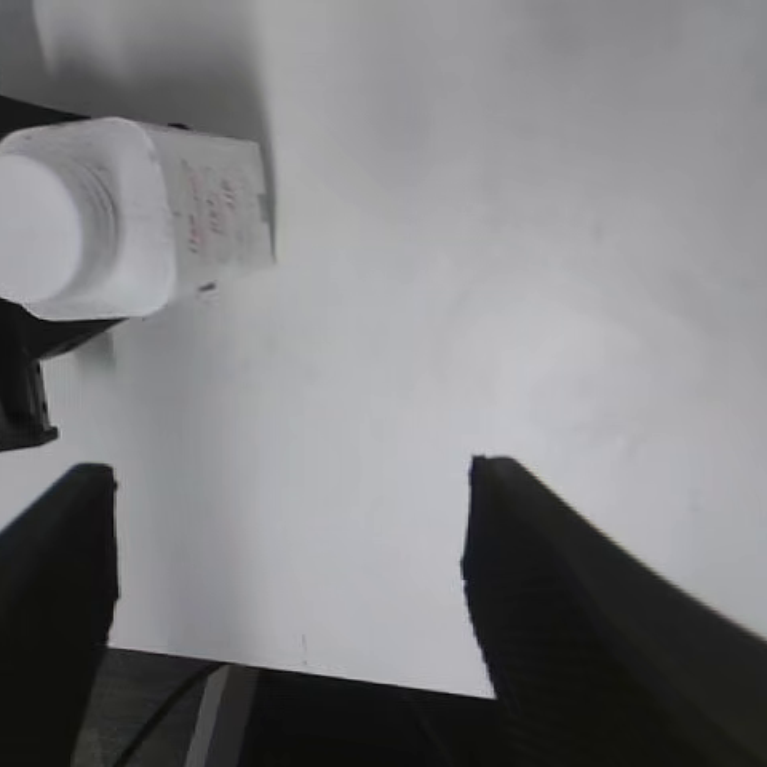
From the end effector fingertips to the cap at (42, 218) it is 0.12 metres.
